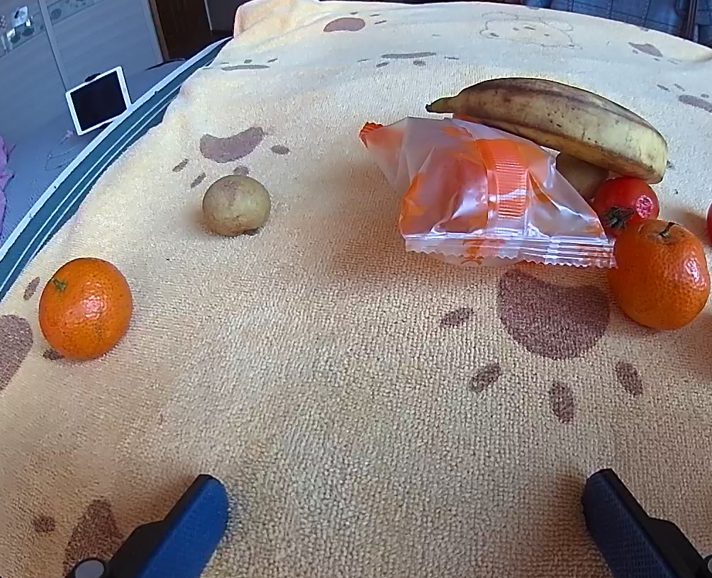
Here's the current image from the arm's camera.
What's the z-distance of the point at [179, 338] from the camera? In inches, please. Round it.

Roughly 6 inches

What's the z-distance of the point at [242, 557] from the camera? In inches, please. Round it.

Roughly 4 inches

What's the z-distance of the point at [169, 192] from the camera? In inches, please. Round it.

Roughly 9 inches

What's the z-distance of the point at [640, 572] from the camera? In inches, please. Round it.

Roughly 2 inches

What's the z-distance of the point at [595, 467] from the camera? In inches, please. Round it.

Roughly 4 inches

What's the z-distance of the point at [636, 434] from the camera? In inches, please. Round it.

Roughly 4 inches

